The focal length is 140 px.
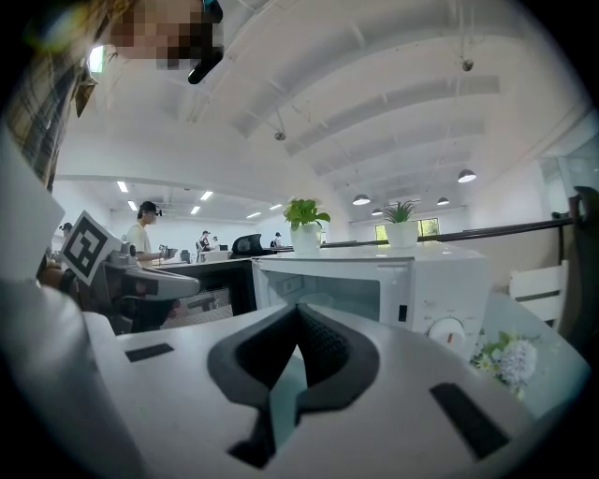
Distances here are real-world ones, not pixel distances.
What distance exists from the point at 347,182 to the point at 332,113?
2600 mm

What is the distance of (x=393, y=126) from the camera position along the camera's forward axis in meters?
2.450

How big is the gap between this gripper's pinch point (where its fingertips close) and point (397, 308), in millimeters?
146

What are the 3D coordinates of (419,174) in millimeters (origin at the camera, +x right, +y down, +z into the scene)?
(3972, -2047, 3632)

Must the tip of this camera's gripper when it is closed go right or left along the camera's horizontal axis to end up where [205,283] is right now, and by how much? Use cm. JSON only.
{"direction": "left", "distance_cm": 20.2}

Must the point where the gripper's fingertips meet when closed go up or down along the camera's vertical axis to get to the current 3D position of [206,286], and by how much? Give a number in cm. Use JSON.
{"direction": "down", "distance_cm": 6.0}

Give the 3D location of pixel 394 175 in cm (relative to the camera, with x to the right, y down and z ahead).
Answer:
(310.9, -200.1, 393.5)

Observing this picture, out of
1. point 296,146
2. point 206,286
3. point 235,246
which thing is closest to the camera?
point 206,286

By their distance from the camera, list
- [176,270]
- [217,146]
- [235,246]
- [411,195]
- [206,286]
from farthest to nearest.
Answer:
[411,195], [217,146], [235,246], [206,286], [176,270]

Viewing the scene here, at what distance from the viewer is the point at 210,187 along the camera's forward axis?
2503mm

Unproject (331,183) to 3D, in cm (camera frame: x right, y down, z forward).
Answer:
(116.2, -191.5, 492.5)

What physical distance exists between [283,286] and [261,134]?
357.0cm

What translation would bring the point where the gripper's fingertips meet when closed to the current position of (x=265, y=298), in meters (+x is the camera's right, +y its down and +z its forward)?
(-0.084, 0.112, 0.240)

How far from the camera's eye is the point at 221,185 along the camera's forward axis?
2.663m

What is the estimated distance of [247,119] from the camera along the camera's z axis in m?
2.311

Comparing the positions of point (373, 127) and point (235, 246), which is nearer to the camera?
point (235, 246)

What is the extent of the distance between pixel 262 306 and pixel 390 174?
17.195 ft

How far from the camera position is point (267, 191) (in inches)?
140.14

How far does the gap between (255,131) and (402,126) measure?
3.434 meters

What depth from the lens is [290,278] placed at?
0.454 metres

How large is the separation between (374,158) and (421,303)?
463.1cm

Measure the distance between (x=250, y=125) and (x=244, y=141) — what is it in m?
0.434

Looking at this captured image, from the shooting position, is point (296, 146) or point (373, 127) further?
point (296, 146)

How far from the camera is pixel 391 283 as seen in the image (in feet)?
0.513

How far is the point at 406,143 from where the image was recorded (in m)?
2.781

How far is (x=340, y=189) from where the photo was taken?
16.954 ft
